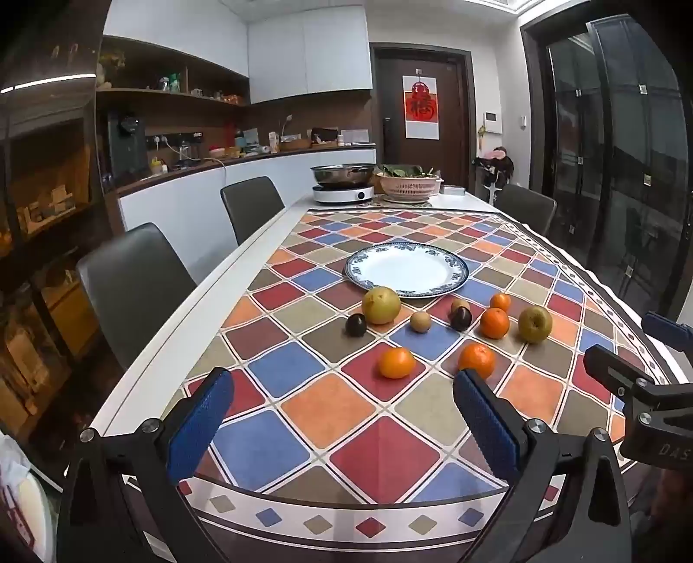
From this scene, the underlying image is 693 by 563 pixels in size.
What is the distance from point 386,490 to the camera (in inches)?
6.25

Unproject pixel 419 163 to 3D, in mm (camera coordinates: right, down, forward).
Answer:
(731, -1256, 2272)

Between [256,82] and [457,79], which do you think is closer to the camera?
[256,82]

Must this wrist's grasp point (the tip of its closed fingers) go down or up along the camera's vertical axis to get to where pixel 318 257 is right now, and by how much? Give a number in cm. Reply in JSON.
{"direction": "up", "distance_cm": 11.0}

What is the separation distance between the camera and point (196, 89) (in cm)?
124.7

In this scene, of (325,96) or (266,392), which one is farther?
(325,96)

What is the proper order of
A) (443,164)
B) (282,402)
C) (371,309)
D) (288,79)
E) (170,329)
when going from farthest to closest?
(443,164), (288,79), (170,329), (371,309), (282,402)

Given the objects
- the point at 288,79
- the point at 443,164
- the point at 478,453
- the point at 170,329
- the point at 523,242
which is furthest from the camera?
the point at 443,164

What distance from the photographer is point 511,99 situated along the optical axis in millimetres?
1490

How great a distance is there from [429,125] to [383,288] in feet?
8.145

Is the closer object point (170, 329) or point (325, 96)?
point (170, 329)

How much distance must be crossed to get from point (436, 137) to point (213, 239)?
7.083 ft

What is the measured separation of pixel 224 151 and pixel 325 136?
2.863 feet

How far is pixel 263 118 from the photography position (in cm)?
195.9

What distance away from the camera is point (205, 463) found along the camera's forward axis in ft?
0.572

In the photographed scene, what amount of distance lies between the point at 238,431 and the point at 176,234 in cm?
105.9

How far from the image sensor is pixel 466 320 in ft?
0.992

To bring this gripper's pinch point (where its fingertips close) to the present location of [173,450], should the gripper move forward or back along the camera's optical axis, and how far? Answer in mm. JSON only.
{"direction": "back", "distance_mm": 75}

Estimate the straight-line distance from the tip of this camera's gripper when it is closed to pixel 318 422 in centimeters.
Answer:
12.0

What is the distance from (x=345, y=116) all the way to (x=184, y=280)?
197.1 cm

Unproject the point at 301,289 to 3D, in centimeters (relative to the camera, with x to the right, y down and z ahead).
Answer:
(-6.9, -0.8, 42.8)

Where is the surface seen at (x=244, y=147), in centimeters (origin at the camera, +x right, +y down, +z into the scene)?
(-90.2, -132.5, 202.6)

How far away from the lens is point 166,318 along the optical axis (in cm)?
69.9

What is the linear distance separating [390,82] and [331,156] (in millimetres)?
1049

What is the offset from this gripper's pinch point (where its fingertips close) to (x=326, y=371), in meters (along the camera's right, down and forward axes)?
(-0.018, 0.047, 0.142)

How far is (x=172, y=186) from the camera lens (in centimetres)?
90.4

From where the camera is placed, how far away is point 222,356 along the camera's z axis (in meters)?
0.296
